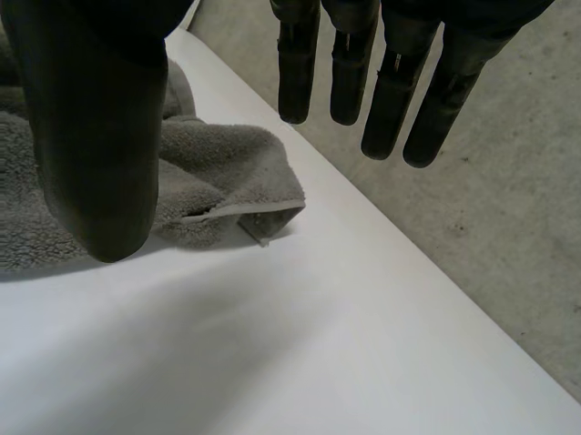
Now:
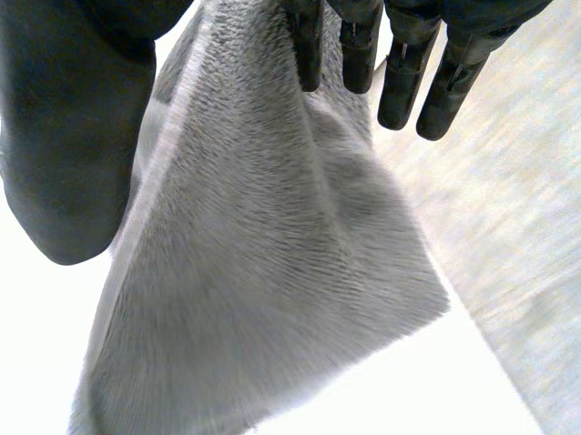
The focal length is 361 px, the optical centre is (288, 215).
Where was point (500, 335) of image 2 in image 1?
[370, 182]
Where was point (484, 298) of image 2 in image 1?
[352, 158]
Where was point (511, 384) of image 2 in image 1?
[385, 215]
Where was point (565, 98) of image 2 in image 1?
out of view
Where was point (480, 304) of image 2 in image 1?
[350, 163]
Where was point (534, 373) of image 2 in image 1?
[398, 200]
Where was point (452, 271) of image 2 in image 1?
[323, 144]
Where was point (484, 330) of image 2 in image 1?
[358, 183]
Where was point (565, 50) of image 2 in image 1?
out of view
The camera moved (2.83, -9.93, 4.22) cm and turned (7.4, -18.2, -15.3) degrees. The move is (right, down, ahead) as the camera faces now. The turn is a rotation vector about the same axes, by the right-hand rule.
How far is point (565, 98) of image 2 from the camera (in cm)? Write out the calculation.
In image 1: out of view, so can't triangulate
Depth by eye: about 54.7 cm
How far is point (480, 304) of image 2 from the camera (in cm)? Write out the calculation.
In image 1: (350, 163)
Lens distortion: small
Corrected for the turn = (350, 163) rotated by (-7.4, 18.2, 15.3) degrees = (484, 243)
Disparity in y = 243 - 304 = -61 px
Pixels from centre = 243 - 215 = 28 px
Depth = (focal length * move down - pixels from centre * move ahead) / disparity = (361 * (-9.93) - 28 * 4.22) / (-61) = (-3584.73 - 118.16) / (-61) = -3702.89 / (-61) = 60.7 cm
